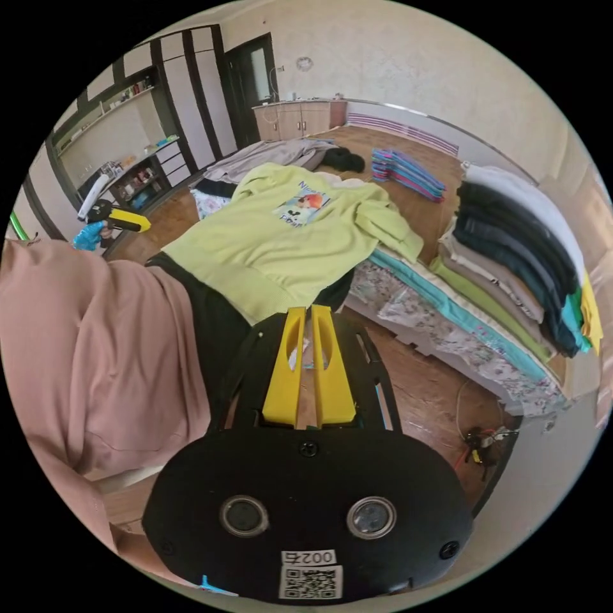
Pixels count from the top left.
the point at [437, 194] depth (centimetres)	60.6
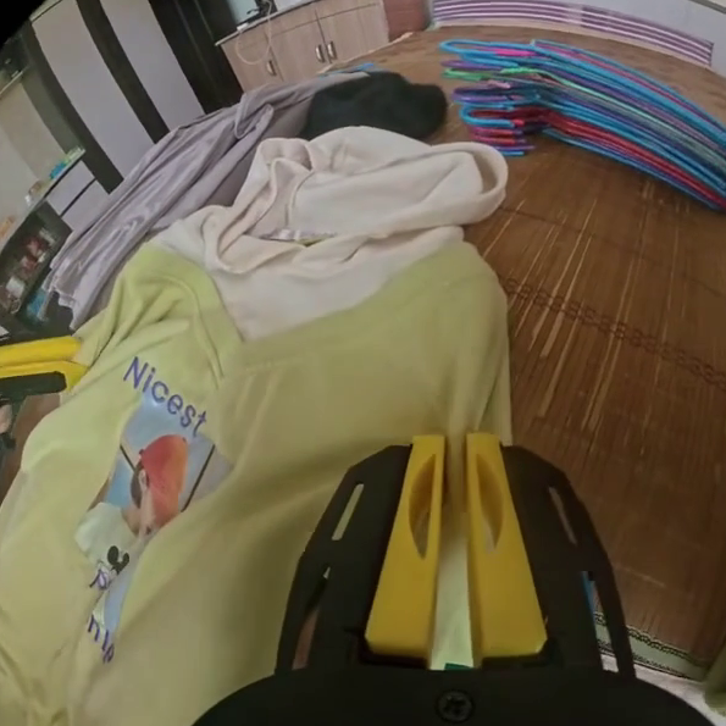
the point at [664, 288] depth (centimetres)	22.9
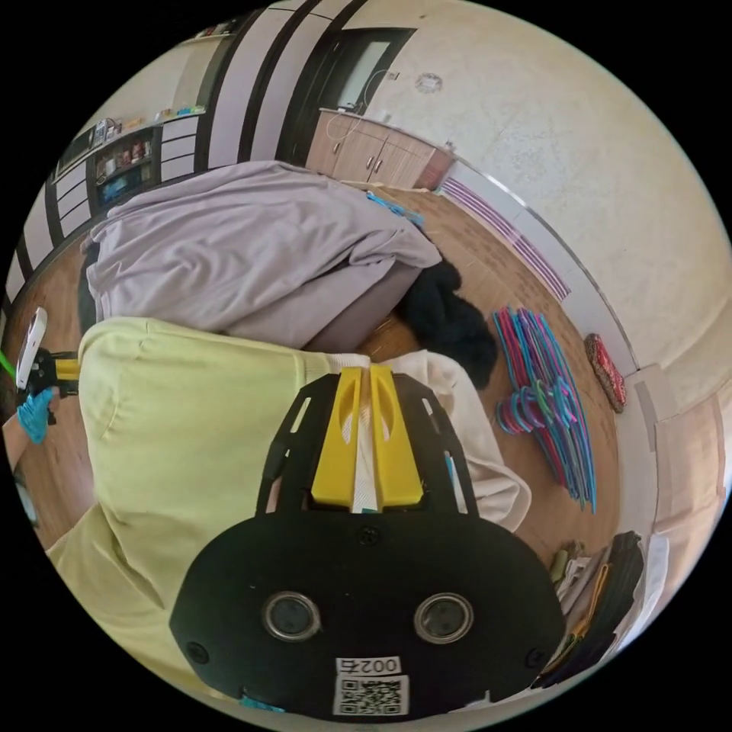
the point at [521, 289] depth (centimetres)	96.8
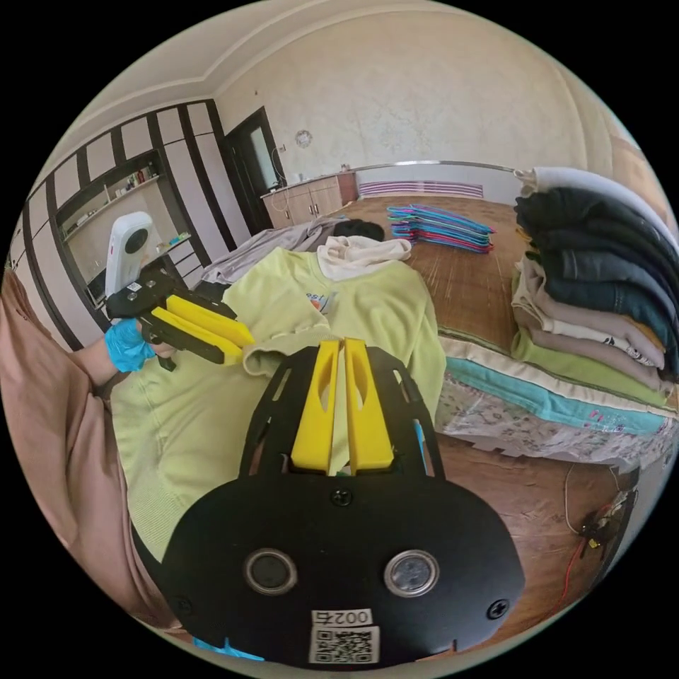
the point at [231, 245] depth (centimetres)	311.5
